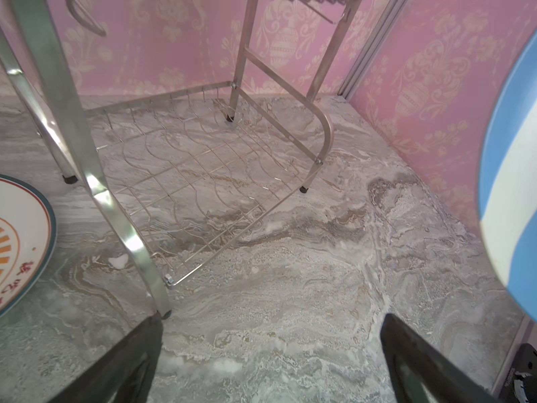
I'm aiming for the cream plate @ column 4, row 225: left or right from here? left
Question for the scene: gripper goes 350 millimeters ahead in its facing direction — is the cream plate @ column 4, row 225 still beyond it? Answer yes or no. No
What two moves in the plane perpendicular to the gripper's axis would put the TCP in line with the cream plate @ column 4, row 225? 312 millimeters to the left, 58 millimeters down
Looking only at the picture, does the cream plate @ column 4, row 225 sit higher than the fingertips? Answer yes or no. Yes
